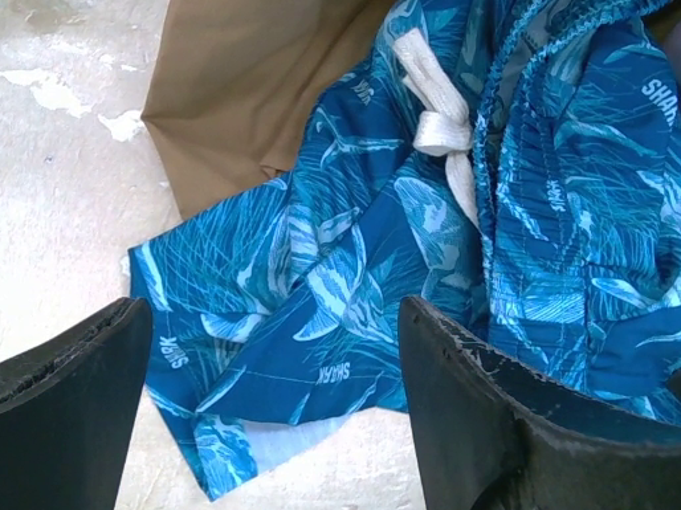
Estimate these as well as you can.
Suppose a grasp at the current spot misses the white drawstring bow at x=435, y=117. Seen from the camera, which side of the white drawstring bow at x=435, y=117 did the empty grasp land on, right or left? left
If this photo were printed on thin paper and viewed from the printed side, on which side would the shorts at x=580, y=209 be: right or left? right
